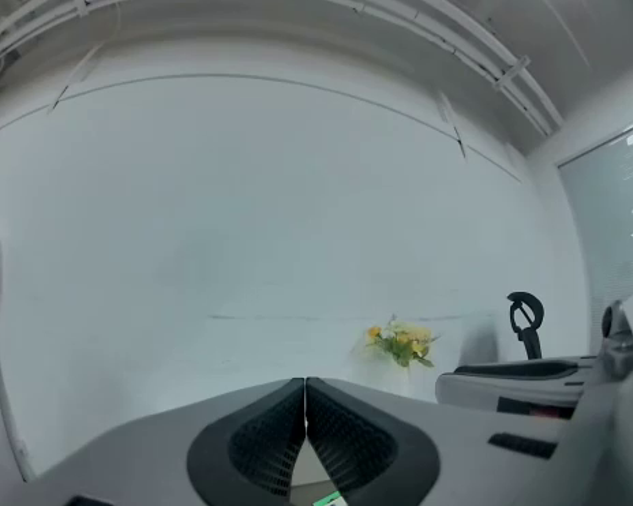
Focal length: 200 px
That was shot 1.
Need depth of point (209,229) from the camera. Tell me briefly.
Point (209,229) appears at a camera distance of 59.4cm.
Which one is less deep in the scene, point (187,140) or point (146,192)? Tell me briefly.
Of point (146,192) and point (187,140), the one nearer the lens is point (146,192).
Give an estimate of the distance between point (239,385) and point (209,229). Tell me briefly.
As the crow flies, point (239,385) to point (209,229) is 47.9cm.
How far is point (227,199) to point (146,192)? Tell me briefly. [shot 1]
The 3D distance between point (227,199) and point (146,192) comes to 28.8cm.
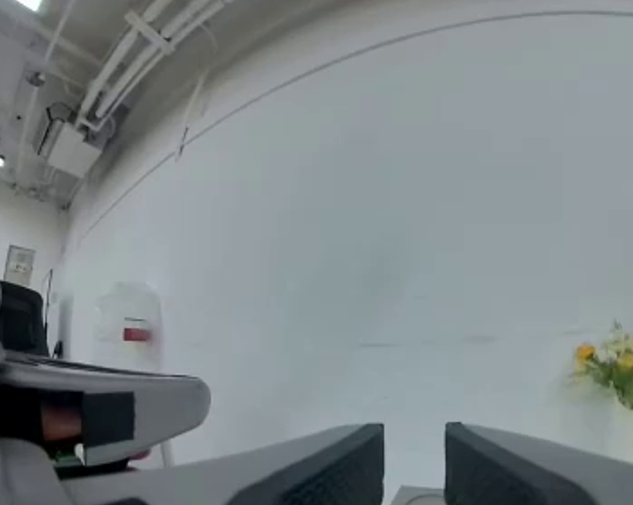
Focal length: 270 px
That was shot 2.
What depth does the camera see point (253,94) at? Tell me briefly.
Point (253,94) is at a depth of 132.9cm.
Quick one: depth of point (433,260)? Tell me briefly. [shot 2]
The range from the camera to point (433,260) is 58.9cm.
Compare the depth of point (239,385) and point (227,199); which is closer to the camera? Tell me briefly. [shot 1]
Depth-wise, of point (239,385) and point (227,199), the nearer is point (239,385).
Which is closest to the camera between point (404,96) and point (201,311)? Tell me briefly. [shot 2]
For point (404,96) versus point (201,311), closer to the camera is point (404,96).
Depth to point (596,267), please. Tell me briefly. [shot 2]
The depth of point (596,267) is 36.8cm.
